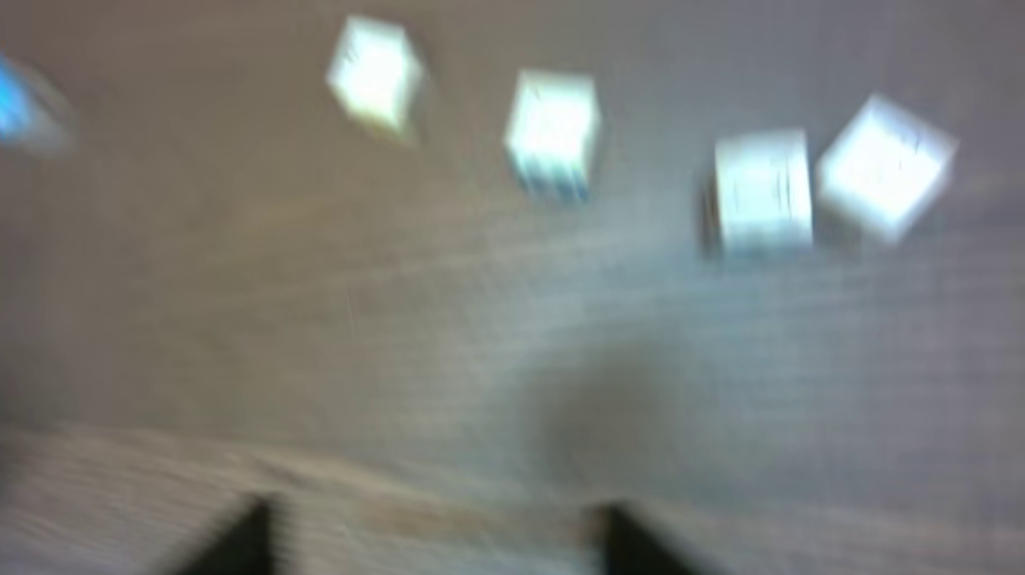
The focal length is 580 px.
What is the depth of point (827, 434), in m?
0.206
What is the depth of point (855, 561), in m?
0.202
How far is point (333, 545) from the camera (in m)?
0.259
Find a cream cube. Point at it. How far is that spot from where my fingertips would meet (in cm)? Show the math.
Where the fingertips would meet: at (452, 527), depth ~ 9.5 cm
Cream cube: at (886, 165), depth ~ 18.4 cm
Ahead = object depth - fingertip depth = 18.4 - 9.5 = 8.9 cm
Right of the fingertips ~ 14.0 cm
Down from the fingertips ~ -8.4 cm
Total distance = sqrt(ahead**2 + right**2 + down**2) = sqrt(8.9**2 + 14.0**2 + (-8.4)**2) = 18.6 cm
